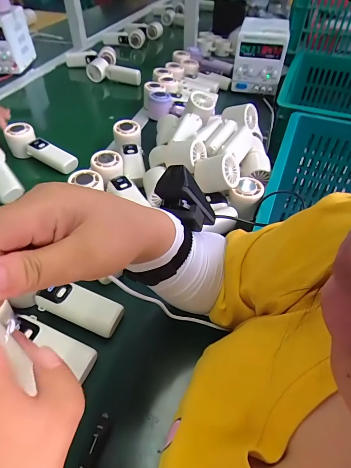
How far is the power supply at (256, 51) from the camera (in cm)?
85.1
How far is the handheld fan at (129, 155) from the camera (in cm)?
59.4
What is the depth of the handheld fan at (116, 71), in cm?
95.4
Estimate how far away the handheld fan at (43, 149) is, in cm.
62.5
